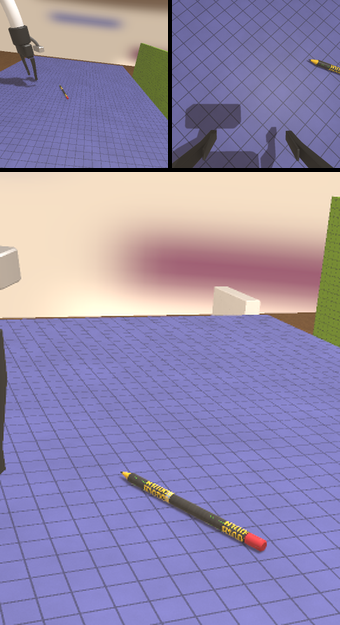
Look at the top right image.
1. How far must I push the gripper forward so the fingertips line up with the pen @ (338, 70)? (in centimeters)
4.4 cm
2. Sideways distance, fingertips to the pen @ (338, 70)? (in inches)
right by 4.8 in
